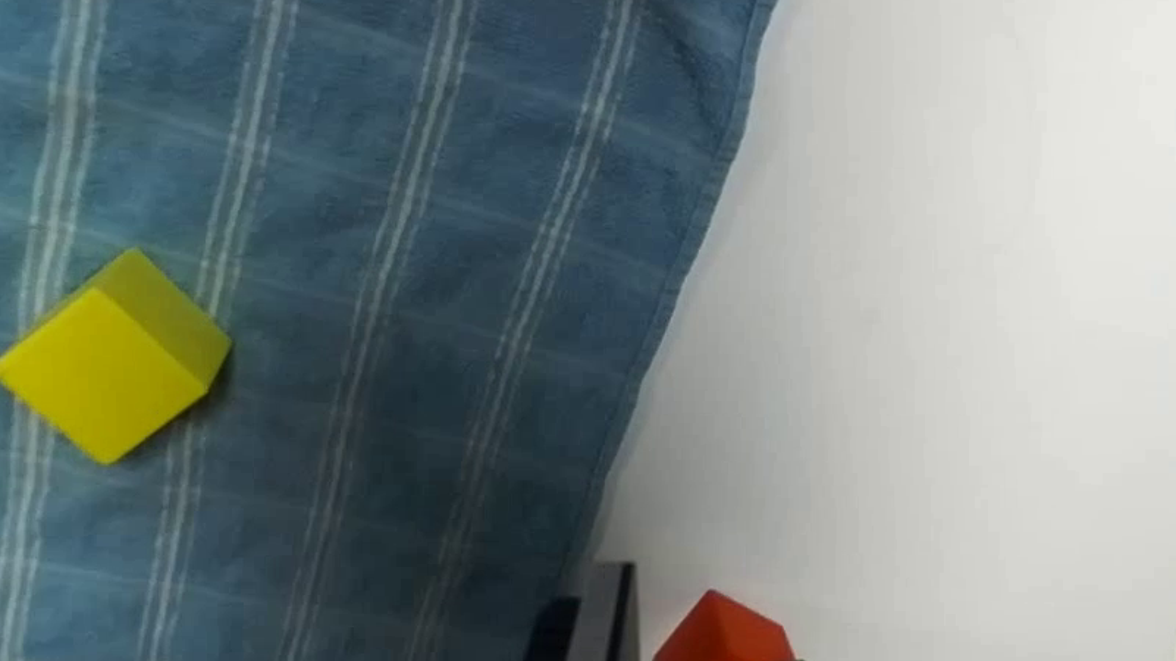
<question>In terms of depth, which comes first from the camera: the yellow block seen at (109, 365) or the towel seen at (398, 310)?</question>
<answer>The yellow block is nearer.</answer>
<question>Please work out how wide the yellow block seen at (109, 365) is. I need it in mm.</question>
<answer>66 millimeters wide.</answer>
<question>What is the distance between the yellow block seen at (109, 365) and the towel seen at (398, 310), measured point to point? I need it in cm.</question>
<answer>I'd say 10.4 centimeters.</answer>
